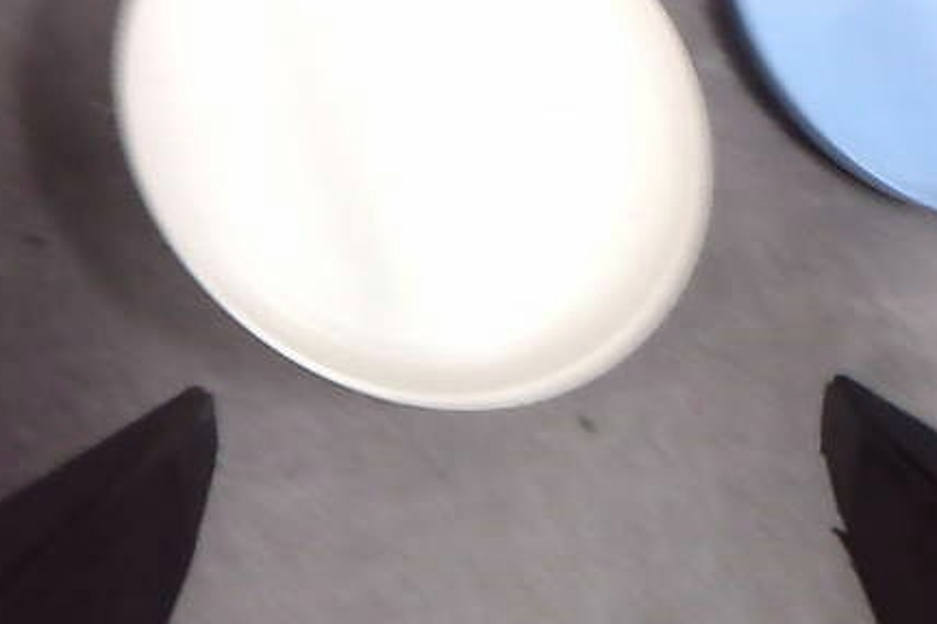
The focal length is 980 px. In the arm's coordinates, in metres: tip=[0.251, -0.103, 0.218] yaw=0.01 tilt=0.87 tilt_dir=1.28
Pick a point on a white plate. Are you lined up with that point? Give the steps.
White plate: pixel (416, 133)
Going straight down, the gripper lands at: (308, 559)
Error right in the image ~ 0.023 m
Error up in the image ~ 0.142 m
Image right, in the arm's axes = (cos(yaw), sin(yaw)) = (cos(0.01), sin(0.01)) = (1.000, 0.010)
Image up, in the arm's axes = (-sin(yaw), cos(yaw)) = (-0.010, 1.000)
Move = error right * image right + error up * image up = 0.023 * (1.000, 0.010) + 0.142 * (-0.010, 1.000) = (0.022, 0.142) m
Target = tip + move = (0.251, -0.103) + (0.022, 0.142) = (0.273, 0.039) m
Length of the move = sqrt(0.022**2 + 0.142**2) = 0.144 m
Lined up (within 0.02 m)? 0.144 >= 0.02, so no
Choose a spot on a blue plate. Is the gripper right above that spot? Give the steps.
Blue plate: pixel (914, 14)
Going straight down, the gripper lands at: (308, 559)
Error right in the image ~ 0.257 m
Error up in the image ~ 0.244 m
Image right, in the arm's axes = (cos(yaw), sin(yaw)) = (cos(0.01), sin(0.01)) = (1.000, 0.010)
Image up, in the arm's axes = (-sin(yaw), cos(yaw)) = (-0.010, 1.000)
Move = error right * image right + error up * image up = 0.257 * (1.000, 0.010) + 0.244 * (-0.010, 1.000) = (0.255, 0.247) m
Target = tip + move = (0.251, -0.103) + (0.255, 0.247) = (0.506, 0.144) m
Length of the move = sqrt(0.255**2 + 0.247**2) = 0.355 m
Lined up (within 0.02 m)? 0.355 >= 0.02, so no
